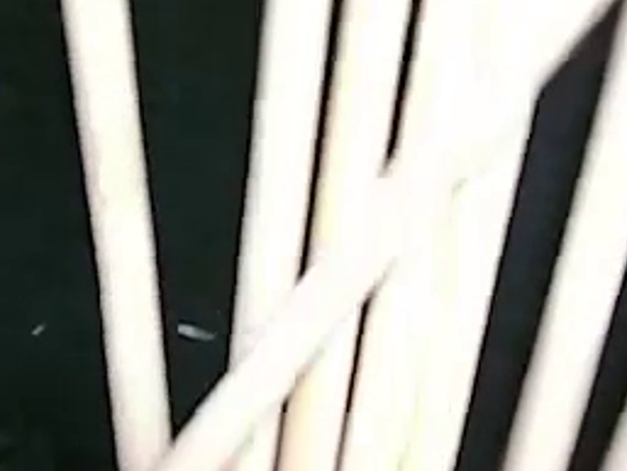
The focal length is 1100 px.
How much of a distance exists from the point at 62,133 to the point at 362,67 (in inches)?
1.09

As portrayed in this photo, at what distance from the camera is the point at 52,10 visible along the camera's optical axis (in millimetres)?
97

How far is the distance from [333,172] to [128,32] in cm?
2.3

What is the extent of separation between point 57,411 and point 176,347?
1.4 cm

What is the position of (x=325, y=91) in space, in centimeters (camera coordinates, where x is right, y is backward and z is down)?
(0.1, -10.4, -1.3)

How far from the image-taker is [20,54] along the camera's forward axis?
0.322 feet

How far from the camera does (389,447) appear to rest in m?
0.11

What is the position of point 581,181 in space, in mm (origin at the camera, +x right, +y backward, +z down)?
(24, -108, -5)

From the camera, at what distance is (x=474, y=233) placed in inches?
4.25

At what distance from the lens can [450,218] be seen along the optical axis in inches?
4.22

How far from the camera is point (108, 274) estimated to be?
10.5cm

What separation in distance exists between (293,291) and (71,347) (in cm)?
2.3

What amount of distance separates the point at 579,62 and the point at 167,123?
0.121ft

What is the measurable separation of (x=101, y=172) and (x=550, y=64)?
4.1 centimetres

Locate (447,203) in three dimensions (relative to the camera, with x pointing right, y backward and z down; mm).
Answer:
(12, -107, -3)

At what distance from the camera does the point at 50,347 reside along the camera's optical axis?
10.7 centimetres

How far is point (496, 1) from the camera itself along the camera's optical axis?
0.10 m

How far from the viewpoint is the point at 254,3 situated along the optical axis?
0.10m
